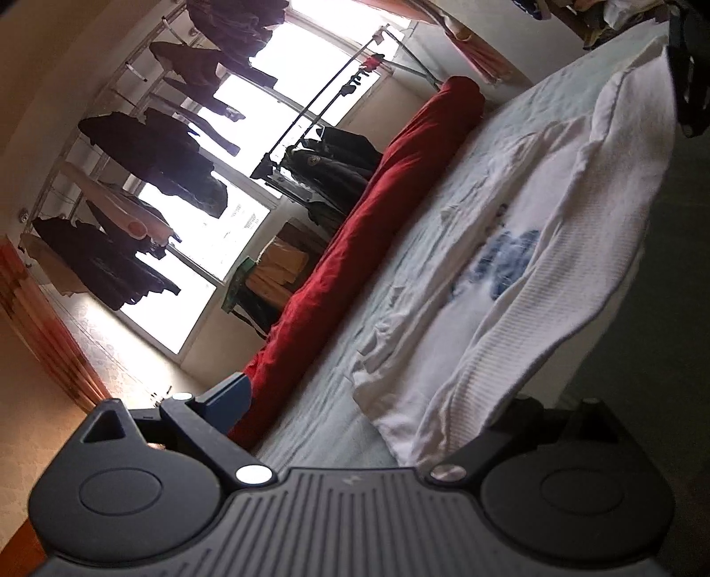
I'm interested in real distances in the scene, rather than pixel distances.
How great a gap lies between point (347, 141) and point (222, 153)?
3.292ft

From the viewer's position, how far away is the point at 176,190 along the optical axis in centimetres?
144.3

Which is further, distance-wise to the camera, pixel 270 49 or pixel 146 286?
pixel 270 49

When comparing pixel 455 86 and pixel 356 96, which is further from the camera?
pixel 356 96

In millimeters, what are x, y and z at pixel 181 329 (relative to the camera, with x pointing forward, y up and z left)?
(2518, -258, 1454)

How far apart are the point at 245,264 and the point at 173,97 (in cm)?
146.3

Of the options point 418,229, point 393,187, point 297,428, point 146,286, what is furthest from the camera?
point 146,286

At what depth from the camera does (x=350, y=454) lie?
0.341m

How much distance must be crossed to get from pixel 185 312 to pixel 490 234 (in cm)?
266.9

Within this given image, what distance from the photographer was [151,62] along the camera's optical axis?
1514 millimetres

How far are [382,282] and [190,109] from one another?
2265 millimetres

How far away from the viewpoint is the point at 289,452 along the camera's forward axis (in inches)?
20.91

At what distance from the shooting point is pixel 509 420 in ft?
0.263

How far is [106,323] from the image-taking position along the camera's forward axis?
86.94 inches

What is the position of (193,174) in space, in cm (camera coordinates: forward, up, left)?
(178.4, 77.7, 99.5)

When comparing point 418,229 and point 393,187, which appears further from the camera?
point 393,187

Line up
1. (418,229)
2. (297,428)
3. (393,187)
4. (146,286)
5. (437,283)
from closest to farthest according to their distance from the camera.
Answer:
(437,283)
(297,428)
(418,229)
(393,187)
(146,286)

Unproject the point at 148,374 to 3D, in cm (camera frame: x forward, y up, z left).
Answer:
(209.0, -56.9, 153.8)

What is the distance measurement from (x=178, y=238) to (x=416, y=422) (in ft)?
8.019

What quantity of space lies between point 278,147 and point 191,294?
1.387m

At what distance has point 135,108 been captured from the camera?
1.716 metres

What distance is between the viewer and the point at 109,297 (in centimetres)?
145.9

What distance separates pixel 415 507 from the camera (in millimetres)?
51
